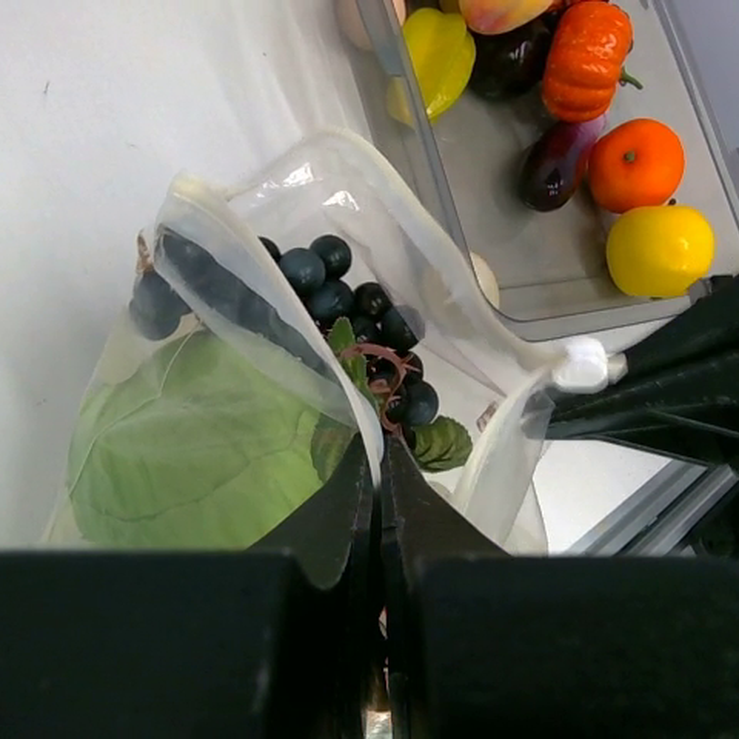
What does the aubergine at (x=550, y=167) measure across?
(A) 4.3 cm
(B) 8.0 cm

(A)

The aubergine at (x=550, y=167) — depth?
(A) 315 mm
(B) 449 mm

(B)

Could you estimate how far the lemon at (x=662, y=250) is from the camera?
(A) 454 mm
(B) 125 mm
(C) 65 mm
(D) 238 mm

(A)

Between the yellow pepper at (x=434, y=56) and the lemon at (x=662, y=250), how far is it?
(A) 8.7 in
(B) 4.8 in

(A)

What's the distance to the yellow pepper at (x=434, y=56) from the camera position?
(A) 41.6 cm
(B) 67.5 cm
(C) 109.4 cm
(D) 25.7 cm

(A)

